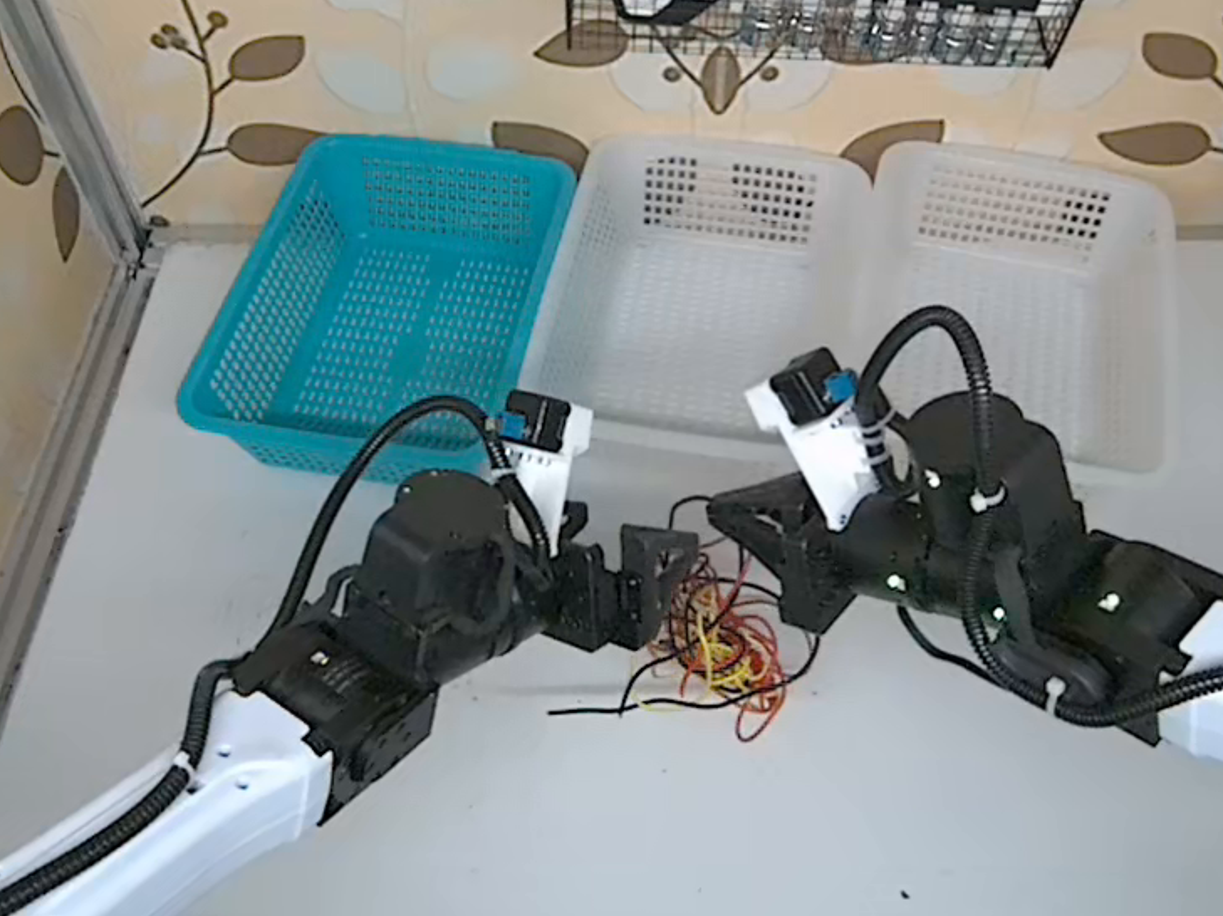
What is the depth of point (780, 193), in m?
1.17
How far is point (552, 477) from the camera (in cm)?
71.4
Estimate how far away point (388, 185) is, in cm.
117.5
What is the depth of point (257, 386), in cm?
106.5
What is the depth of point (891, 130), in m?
1.15
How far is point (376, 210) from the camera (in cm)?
120.5
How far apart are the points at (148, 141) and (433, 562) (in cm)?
76.1
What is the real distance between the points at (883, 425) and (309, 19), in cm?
67.8
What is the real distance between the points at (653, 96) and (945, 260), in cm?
32.4
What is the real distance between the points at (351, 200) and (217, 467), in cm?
28.9
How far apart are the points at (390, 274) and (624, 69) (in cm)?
30.1
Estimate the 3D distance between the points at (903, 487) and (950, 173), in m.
0.63
